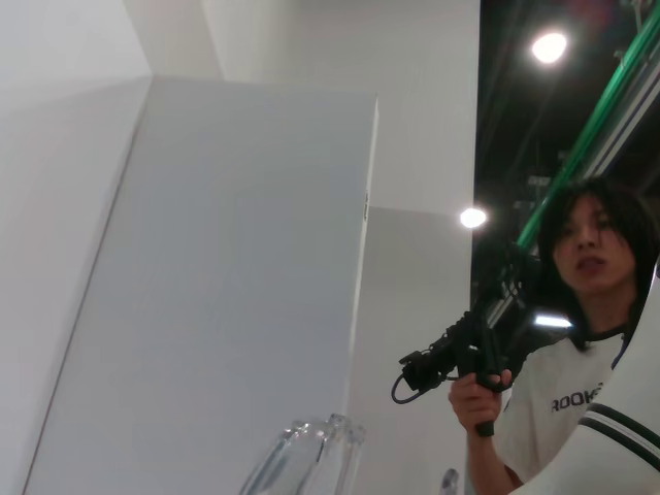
Not the pixel distance, the real one: how far is the surface at x=68, y=133 from the surface at x=378, y=410? -> 4 feet.
In this picture, how far from the camera is the person located at x=578, y=341? -> 4 feet.
Between the surface at x=68, y=133 and the surface at x=552, y=133, what's closest to the camera? -> The surface at x=68, y=133.
Would you say the surface at x=253, y=45 or the surface at x=612, y=67 is farther from the camera? -> The surface at x=612, y=67.
What's the z-distance of the surface at x=378, y=410 from the camera? -> 6 feet.
Pick the farther one: the surface at x=516, y=188 or the surface at x=376, y=417. -> The surface at x=516, y=188.
